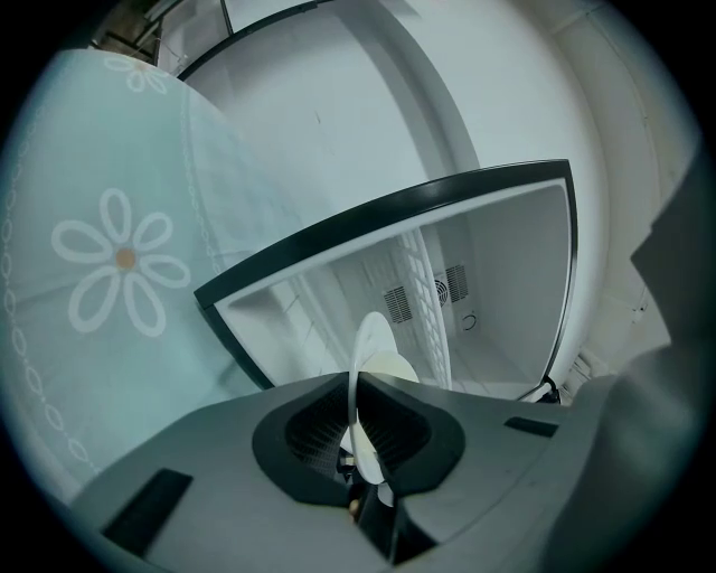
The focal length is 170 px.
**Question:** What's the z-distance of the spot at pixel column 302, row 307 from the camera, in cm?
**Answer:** Maybe 30.4cm.

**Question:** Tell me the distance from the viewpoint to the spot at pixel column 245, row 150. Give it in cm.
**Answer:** 34.4cm, roughly.

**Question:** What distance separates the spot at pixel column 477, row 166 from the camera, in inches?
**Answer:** It's about 18.5in away.

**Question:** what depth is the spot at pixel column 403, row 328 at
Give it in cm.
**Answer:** Maybe 38.8cm.

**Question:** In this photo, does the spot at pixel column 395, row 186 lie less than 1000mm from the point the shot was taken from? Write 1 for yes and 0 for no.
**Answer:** 1

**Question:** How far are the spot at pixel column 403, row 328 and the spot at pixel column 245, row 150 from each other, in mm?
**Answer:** About 643mm apart.

